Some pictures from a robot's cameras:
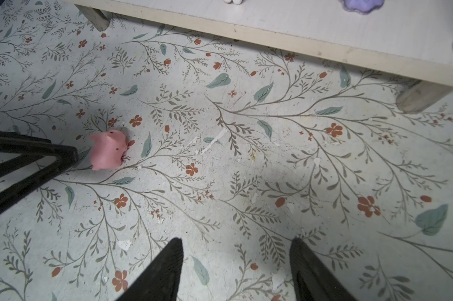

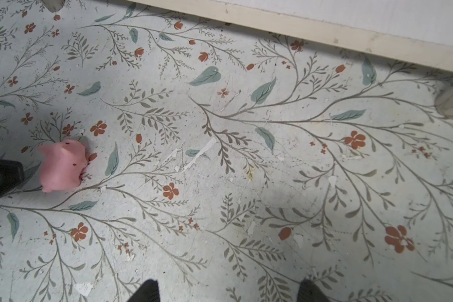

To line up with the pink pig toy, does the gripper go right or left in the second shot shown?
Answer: Left
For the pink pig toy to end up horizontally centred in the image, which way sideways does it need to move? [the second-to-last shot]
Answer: Right
